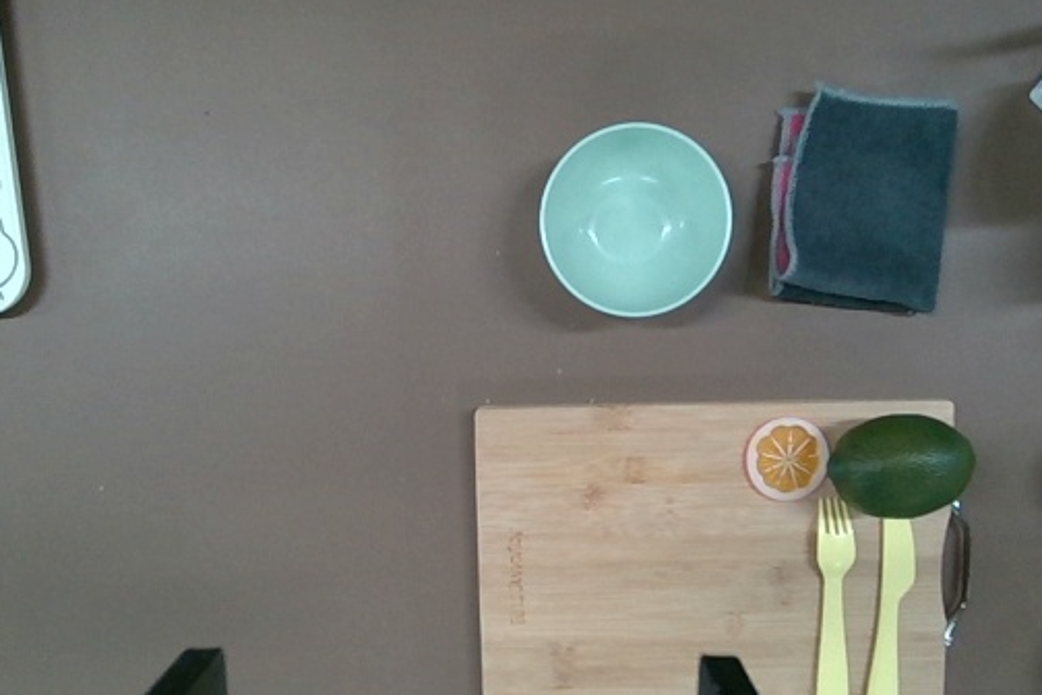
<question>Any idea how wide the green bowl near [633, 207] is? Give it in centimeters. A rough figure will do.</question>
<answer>12 centimeters</answer>
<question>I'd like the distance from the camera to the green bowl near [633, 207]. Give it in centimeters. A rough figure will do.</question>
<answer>54 centimeters</answer>
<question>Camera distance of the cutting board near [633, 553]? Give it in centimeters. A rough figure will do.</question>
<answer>56 centimeters</answer>
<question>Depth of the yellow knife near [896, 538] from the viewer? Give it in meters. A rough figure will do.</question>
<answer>0.55 meters</answer>
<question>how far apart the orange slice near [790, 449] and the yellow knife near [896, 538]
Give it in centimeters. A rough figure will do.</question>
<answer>10 centimeters</answer>
